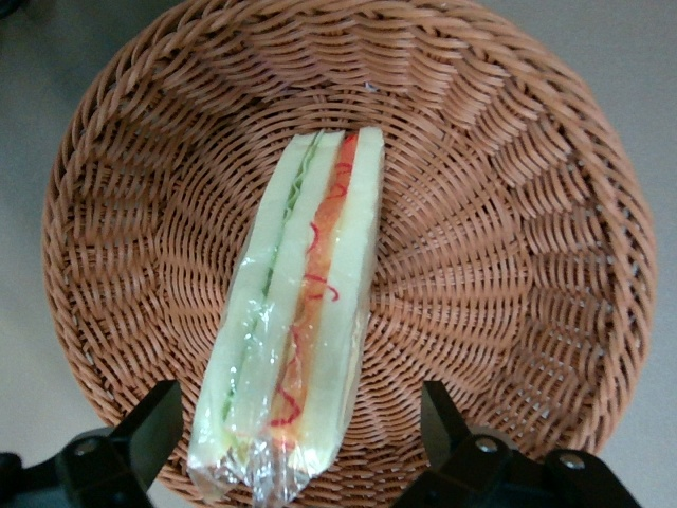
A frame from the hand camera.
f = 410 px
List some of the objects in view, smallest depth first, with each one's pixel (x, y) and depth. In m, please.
1. wrapped sandwich: [273, 413], 0.131 m
2. brown wicker basket: [516, 267], 0.213 m

